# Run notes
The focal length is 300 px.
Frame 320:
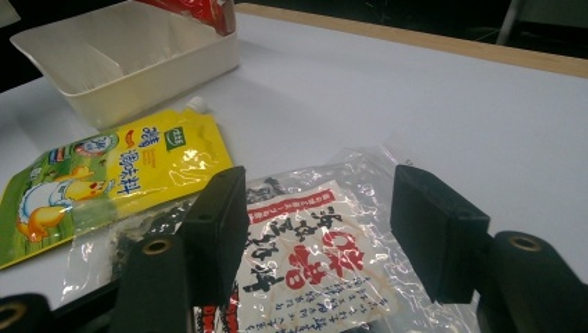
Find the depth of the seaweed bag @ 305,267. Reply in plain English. The camera sees the seaweed bag @ 305,267 at a depth of 0.180 m.
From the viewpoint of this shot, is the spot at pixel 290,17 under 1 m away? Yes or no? Yes
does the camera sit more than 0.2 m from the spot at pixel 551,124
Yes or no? Yes
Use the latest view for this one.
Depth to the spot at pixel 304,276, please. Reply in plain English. Measured from the camera, the spot at pixel 304,276 is 0.176 m away.
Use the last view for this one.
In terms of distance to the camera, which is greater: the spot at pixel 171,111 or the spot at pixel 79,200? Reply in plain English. Comparing the spot at pixel 79,200 and the spot at pixel 171,111, the more distant object is the spot at pixel 171,111.
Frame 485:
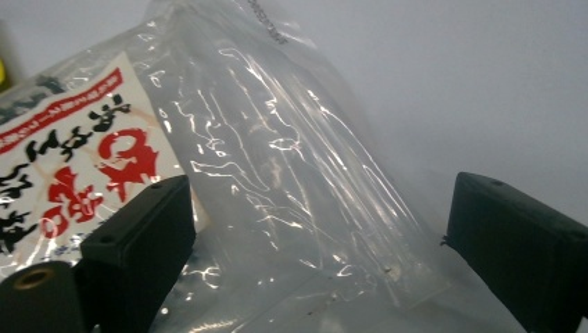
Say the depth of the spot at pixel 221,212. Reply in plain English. The spot at pixel 221,212 sits 0.131 m from the camera.
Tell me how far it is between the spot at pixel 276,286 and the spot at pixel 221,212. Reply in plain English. distance from the spot at pixel 276,286 to the spot at pixel 221,212 is roughly 0.039 m
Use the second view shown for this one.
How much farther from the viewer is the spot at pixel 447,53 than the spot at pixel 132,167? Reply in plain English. Along the depth axis, the spot at pixel 447,53 lies beyond the spot at pixel 132,167 by 0.025 m.
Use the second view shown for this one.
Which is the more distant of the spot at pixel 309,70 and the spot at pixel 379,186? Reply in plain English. For the spot at pixel 309,70 versus the spot at pixel 379,186, the deeper object is the spot at pixel 309,70.
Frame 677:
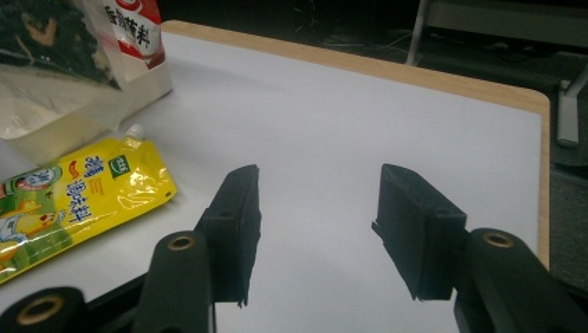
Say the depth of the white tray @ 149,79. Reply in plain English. The range from the camera to the white tray @ 149,79 is 0.423 m.
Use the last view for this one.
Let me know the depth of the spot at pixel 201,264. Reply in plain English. The z-distance from the camera to the spot at pixel 201,264 is 0.060 m.
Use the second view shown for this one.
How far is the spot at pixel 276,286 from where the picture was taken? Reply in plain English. The estimated depth of the spot at pixel 276,286 from the camera is 0.115 m.
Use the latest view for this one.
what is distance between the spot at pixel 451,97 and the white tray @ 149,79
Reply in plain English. The Euclidean distance from the spot at pixel 451,97 to the white tray @ 149,79 measures 0.426 m.
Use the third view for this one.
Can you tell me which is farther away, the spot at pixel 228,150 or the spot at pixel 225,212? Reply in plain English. Of the spot at pixel 228,150 and the spot at pixel 225,212, the camera is farther from the spot at pixel 228,150.
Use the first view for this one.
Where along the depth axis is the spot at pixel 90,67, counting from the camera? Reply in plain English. The camera's distance to the spot at pixel 90,67 comes out to 0.408 m.
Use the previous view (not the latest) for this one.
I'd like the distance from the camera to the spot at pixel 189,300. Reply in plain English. The camera sees the spot at pixel 189,300 at a depth of 0.116 m.
